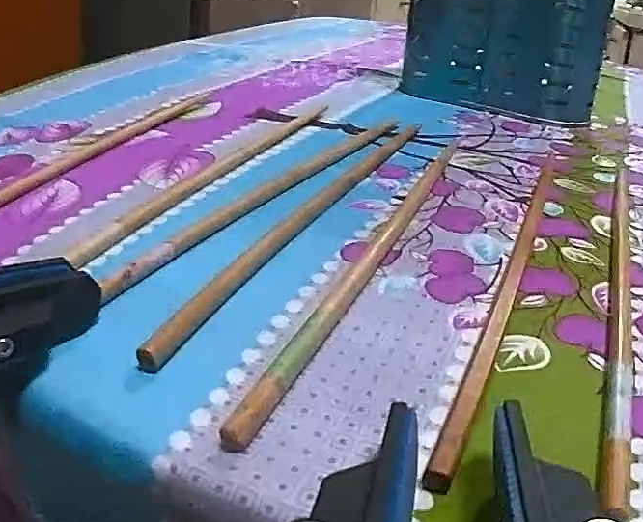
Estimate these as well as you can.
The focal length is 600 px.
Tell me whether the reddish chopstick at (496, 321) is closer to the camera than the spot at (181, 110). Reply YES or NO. YES
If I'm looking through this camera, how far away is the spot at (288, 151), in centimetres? 30.6 cm
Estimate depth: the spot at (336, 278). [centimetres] 19.5 cm
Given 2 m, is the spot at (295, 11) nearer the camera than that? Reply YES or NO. YES
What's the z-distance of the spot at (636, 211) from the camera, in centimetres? 25.2 cm
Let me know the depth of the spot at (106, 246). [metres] 0.213 m
